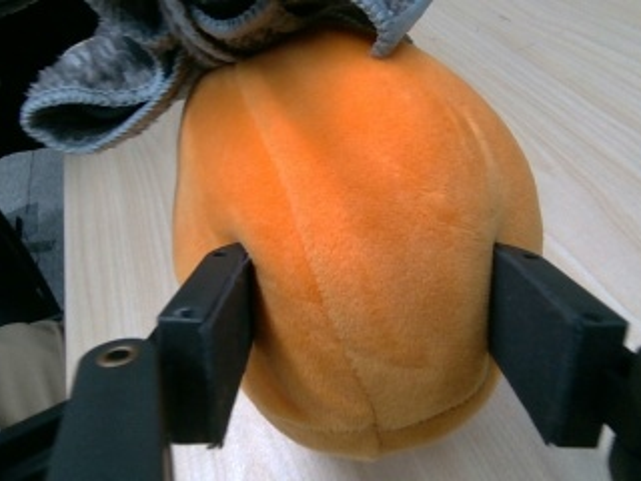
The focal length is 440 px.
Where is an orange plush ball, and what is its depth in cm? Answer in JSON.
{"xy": [353, 171], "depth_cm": 8.5}
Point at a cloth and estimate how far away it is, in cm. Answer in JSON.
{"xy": [119, 77], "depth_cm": 12.4}
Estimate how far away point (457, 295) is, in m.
0.086
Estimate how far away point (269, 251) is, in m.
0.085
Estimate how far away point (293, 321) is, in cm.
8.4
